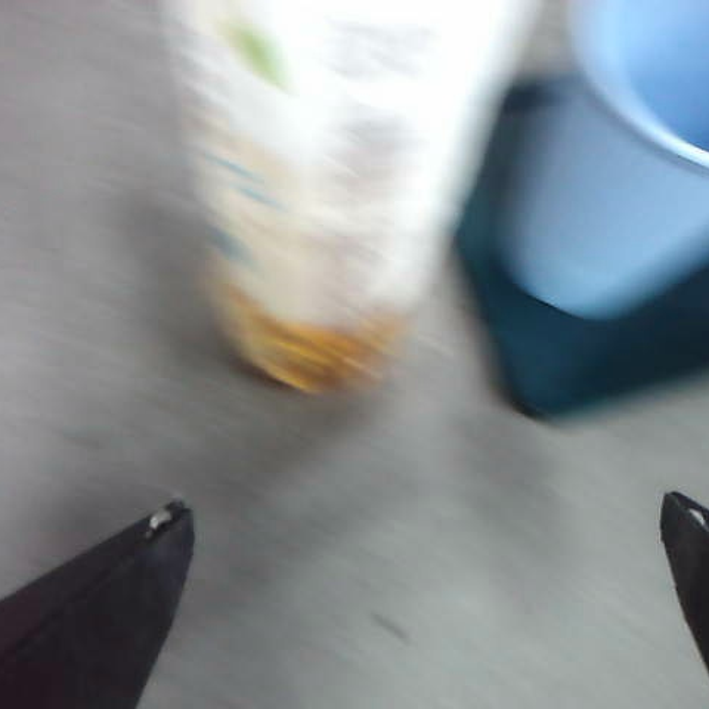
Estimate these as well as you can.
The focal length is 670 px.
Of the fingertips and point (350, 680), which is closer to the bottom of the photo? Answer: point (350, 680)
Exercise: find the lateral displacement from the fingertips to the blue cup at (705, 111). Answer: 9.7 centimetres right
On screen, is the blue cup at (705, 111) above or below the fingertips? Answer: above
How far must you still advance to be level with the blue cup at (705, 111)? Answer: about 15.0 centimetres
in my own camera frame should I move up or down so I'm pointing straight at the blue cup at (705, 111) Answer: up
